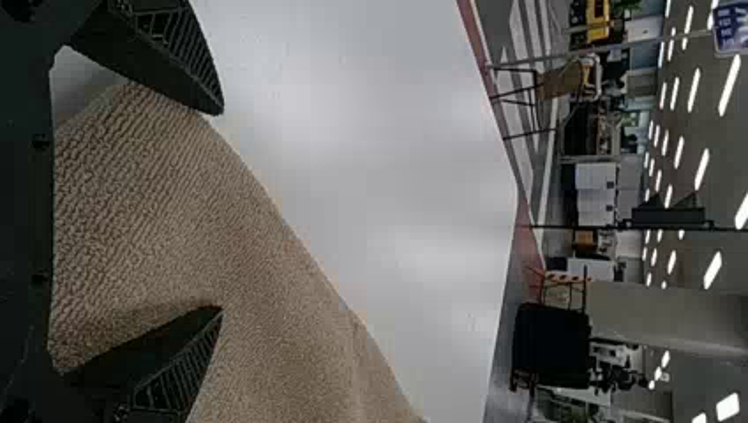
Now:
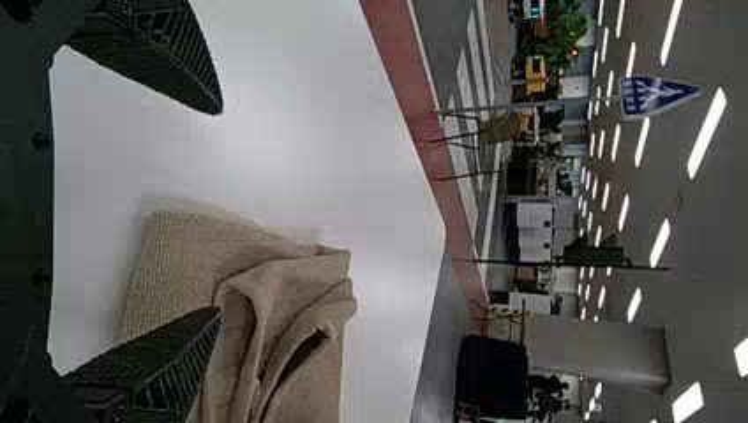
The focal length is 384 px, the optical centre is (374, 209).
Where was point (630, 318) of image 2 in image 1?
[707, 284]
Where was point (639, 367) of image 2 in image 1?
[715, 337]
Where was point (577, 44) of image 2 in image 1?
out of view
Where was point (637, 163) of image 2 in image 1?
[721, 111]
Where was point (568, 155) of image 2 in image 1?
[634, 110]
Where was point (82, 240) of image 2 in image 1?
out of view
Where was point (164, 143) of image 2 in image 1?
hidden
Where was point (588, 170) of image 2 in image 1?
[657, 124]
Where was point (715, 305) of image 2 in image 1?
out of view
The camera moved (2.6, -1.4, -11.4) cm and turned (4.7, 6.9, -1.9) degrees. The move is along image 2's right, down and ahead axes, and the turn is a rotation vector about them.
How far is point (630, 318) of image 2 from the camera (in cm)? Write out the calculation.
In image 1: (707, 284)
Lens distortion: small
Without the rotation = (707, 284) rotated by (-4.7, -6.9, 1.9) degrees = (636, 319)
Parallax in x = 636 − 630 = 6 px, too small to triangulate
Estimated depth ≈ 679.1 cm
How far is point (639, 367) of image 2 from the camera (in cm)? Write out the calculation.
In image 1: (715, 337)
Lens distortion: small
Without the rotation = (715, 337) rotated by (-4.7, -6.9, 1.9) degrees = (644, 369)
Parallax in x = 644 − 639 = 5 px, too small to triangulate
Estimated depth ≈ 524.1 cm
